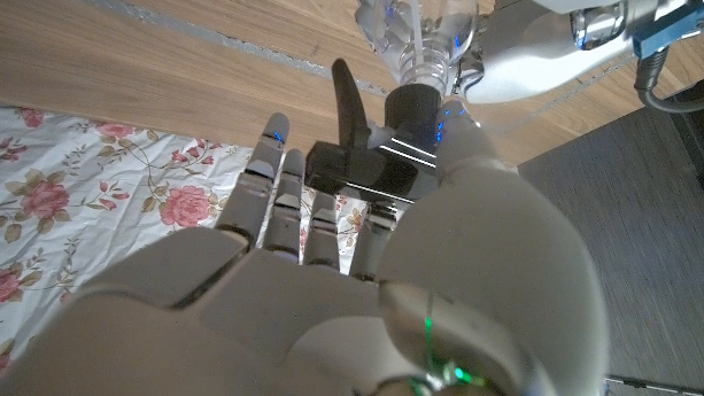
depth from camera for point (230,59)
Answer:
0.386 metres.
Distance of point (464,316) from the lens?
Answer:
0.047 metres.
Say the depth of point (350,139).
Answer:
0.141 metres.
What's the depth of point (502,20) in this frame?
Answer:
0.201 metres.
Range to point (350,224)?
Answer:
0.633 metres.
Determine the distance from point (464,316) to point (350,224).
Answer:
0.588 metres.
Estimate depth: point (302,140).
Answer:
0.590 metres.
